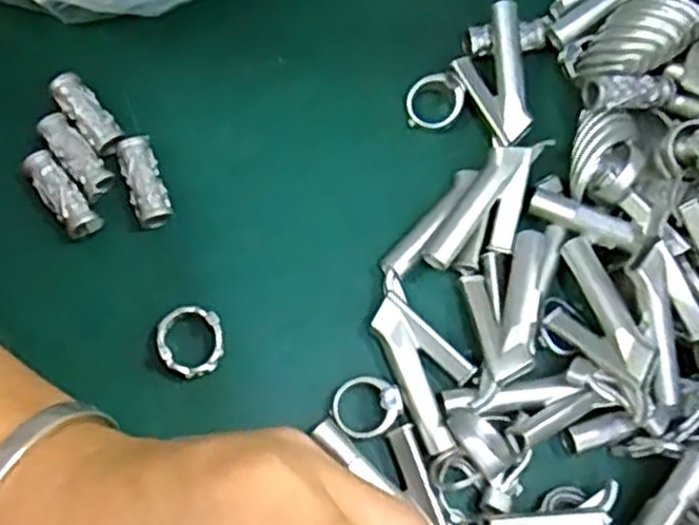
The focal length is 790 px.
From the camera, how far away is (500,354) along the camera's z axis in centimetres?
26.3

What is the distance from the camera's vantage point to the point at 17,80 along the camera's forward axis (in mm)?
287

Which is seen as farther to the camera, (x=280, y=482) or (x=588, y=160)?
(x=588, y=160)

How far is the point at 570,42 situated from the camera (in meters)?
0.302

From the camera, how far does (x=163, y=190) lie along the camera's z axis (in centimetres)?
27.7

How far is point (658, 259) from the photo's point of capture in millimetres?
263

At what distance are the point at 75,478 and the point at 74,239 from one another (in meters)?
0.111

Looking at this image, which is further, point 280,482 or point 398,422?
point 398,422

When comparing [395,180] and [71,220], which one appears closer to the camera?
[71,220]

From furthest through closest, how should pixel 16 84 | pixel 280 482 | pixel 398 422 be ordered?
pixel 16 84
pixel 398 422
pixel 280 482

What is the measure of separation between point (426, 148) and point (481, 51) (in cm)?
4.6

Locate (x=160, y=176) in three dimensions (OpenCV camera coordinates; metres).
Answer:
(-0.068, -0.031, 0.281)

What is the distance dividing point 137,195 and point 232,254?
39 mm

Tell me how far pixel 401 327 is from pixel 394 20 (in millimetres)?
132

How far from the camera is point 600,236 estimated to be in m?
0.283

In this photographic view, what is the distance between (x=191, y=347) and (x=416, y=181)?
104mm

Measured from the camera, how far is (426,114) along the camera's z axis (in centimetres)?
30.1

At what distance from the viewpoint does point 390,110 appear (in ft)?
1.001

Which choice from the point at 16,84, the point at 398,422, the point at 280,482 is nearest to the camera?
the point at 280,482

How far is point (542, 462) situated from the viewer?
271 mm

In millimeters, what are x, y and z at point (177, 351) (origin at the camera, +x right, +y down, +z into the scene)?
(-59, 30, 267)

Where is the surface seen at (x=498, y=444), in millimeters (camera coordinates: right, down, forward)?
(48, 59, 256)

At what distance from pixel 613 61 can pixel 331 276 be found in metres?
0.130
